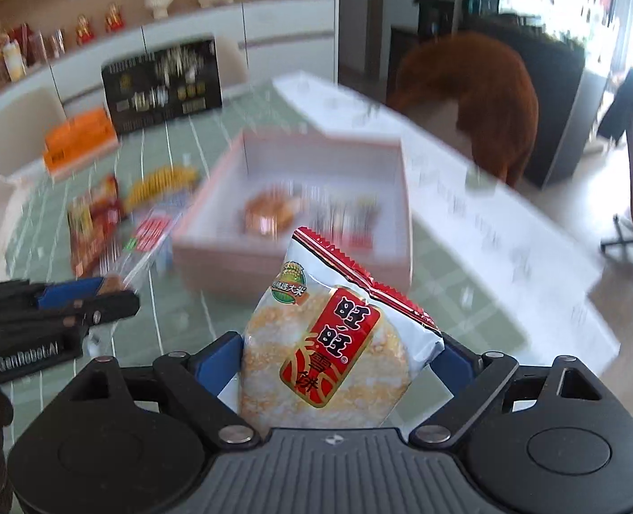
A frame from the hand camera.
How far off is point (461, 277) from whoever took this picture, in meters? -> 0.303 meters
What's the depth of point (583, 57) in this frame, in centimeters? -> 105.9 centimeters
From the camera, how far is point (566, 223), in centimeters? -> 149.7 centimeters
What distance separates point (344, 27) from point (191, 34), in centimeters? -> 243.0 centimeters
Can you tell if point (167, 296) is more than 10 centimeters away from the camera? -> Yes
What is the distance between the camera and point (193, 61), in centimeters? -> 54.2 centimeters
